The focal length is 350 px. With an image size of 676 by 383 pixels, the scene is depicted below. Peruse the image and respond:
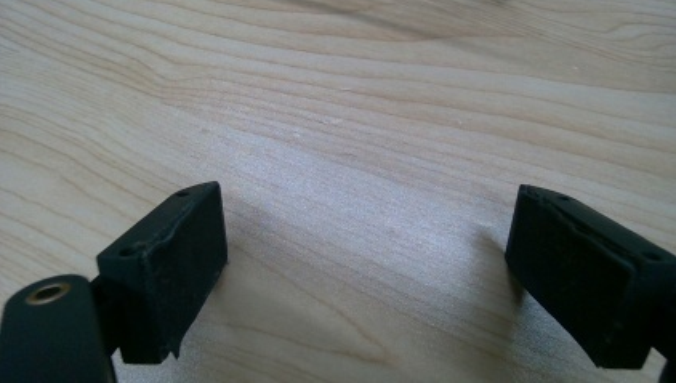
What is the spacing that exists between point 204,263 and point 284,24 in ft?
0.357

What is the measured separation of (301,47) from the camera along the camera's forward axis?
0.456ft

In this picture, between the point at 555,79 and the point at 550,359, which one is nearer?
the point at 550,359

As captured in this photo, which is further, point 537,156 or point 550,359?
point 537,156

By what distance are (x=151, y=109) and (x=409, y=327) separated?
114 millimetres

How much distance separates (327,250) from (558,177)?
0.079m

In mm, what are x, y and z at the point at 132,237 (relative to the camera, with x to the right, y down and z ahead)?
(-37, 8, 63)

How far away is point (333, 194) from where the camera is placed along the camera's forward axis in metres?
0.111

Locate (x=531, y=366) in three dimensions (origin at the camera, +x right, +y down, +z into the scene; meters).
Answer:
(0.050, 0.045, 0.089)

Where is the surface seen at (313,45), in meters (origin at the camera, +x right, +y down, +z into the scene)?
(-0.010, -0.059, 0.139)

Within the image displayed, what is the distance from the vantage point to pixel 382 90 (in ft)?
0.424

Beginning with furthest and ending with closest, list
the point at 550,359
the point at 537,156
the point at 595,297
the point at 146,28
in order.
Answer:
the point at 146,28 → the point at 537,156 → the point at 550,359 → the point at 595,297

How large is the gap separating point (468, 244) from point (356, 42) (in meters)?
0.090

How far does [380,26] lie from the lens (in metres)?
0.144

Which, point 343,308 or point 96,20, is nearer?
point 343,308

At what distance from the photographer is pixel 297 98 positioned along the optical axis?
12.8 cm

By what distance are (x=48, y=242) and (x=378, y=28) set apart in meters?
0.139

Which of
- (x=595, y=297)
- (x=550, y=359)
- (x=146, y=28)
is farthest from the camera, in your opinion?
(x=146, y=28)

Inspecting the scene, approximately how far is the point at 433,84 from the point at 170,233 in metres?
0.105

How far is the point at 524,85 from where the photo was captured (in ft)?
0.429

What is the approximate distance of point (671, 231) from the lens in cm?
10.5

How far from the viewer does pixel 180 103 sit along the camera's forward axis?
12.7cm

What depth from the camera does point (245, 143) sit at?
0.119m
